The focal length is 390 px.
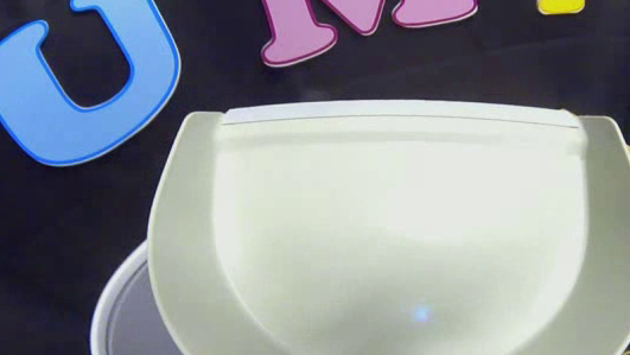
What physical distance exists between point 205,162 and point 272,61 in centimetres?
40.3

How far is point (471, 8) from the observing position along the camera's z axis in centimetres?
53.9

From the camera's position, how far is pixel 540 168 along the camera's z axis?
0.502 ft

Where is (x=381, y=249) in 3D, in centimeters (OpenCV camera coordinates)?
(2.8, 3.5, 15.9)

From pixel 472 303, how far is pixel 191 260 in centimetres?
12.1

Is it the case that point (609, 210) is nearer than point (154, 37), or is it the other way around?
point (609, 210)

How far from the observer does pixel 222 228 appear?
0.568 feet

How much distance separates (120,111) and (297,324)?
0.502 metres

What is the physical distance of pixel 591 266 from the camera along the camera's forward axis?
0.125 metres

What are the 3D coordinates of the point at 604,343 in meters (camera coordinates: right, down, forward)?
(0.101, 0.062, 0.092)

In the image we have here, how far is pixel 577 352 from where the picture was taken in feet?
0.325

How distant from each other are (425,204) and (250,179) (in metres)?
0.082

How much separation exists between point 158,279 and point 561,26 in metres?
0.790

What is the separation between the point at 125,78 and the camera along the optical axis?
0.488m

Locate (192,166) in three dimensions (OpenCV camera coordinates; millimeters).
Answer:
(-58, -8, 174)

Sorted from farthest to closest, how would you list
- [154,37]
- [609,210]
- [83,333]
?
[83,333] > [154,37] > [609,210]

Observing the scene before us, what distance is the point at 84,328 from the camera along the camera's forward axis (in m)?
0.697

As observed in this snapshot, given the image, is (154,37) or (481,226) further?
(154,37)

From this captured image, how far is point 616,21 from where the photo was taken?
1.905 feet

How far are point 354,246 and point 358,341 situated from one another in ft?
0.153

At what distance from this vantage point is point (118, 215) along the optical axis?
613 millimetres

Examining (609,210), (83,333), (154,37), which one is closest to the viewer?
(609,210)
